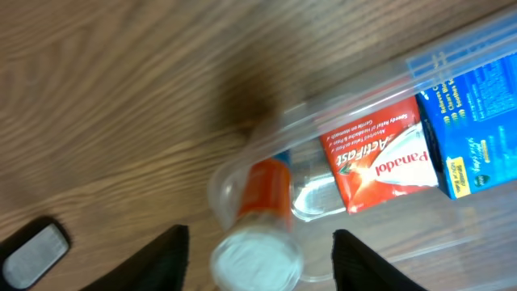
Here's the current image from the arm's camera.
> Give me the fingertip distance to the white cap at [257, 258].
0.4 inches
